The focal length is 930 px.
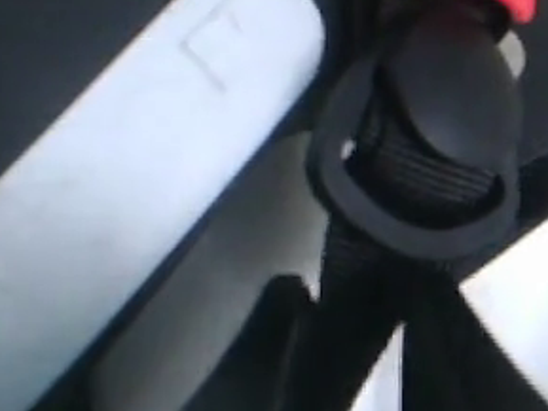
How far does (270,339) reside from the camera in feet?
0.33

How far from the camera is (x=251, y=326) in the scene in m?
0.10

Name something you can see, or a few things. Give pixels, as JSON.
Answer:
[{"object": "ring buckle", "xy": [437, 131]}]

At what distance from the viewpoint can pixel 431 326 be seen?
0.10 meters

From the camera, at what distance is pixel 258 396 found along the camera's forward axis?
9.0 centimetres

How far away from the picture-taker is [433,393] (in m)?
0.09

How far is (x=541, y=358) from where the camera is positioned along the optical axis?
35.8 centimetres
